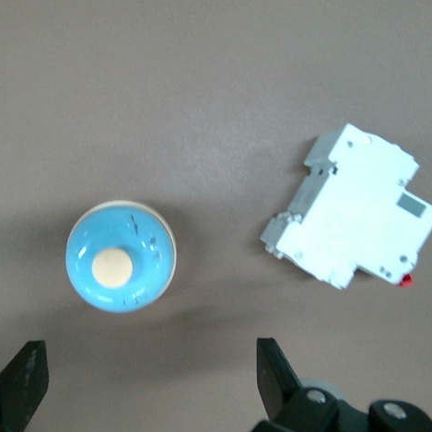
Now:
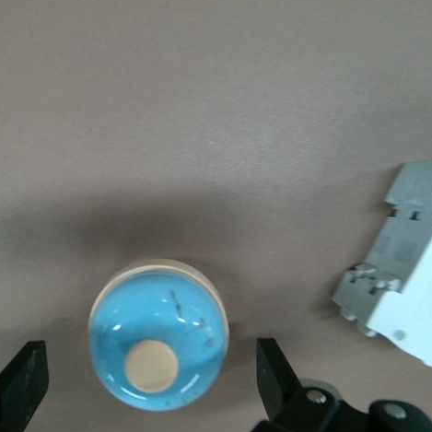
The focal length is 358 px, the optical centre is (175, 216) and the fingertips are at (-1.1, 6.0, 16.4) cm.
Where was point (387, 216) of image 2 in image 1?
[304, 176]
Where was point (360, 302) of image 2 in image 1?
[275, 234]
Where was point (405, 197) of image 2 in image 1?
[314, 158]
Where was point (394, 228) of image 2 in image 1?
[307, 183]
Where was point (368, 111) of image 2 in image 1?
[294, 94]
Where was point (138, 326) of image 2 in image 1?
[104, 239]
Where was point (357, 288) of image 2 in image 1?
[276, 226]
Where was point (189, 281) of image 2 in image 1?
[146, 212]
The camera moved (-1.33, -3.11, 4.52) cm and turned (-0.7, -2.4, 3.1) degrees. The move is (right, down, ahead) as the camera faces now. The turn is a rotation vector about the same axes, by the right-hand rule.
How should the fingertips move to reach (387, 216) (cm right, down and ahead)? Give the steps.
Same point in image 1: (304, 176)
Lens distortion: small
Without the rotation = (304, 176) rotated by (0.7, 2.4, -3.1) degrees = (319, 163)
Shift in x = 319 - 387 = -68 px
Pixels from centre = 319 - 175 = 144 px
Depth = (focal length * move right - pixels from centre * move ahead) / shift = (358 * (-1.33) - 144 * 4.52) / (-68) = (-476.14 - 650.88) / (-68) = -1127.02 / (-68) = 16.6 cm
Right of the camera: about 10.0 cm
Down from the camera: about 0.0 cm
Offset = (right, down, depth) - fingertips = (10.0, 0.0, 16.6) - (-1.1, 6.0, 16.4) = (11.1, -6.0, 0.2) cm
Between the fingers? no
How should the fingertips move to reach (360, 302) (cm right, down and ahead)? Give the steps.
Same point in image 1: (275, 234)
Lens distortion: small
Without the rotation = (275, 234) rotated by (0.7, 2.4, -3.1) degrees = (292, 224)
Shift in y = 224 - 302 = -78 px
Pixels from centre = 224 - 216 = 8 px
Depth = (focal length * move down - pixels from centre * move ahead) / shift = (358 * (-3.11) - 8 * 4.52) / (-78) = (-1113.38 - 36.16) / (-78) = -1149.54 / (-78) = 14.7 cm
Right of the camera = (x - centre x) * depth / focal length = (360 - 175) * 14.7 / 358 = 7.6 cm
Down from the camera = (y - centre y) * depth / focal length = (302 - 216) * 14.7 / 358 = 3.5 cm
Offset = (right, down, depth) - fingertips = (7.6, 3.5, 14.7) - (-1.1, 6.0, 16.4) = (8.7, -2.5, -1.7) cm
Between the fingers? no
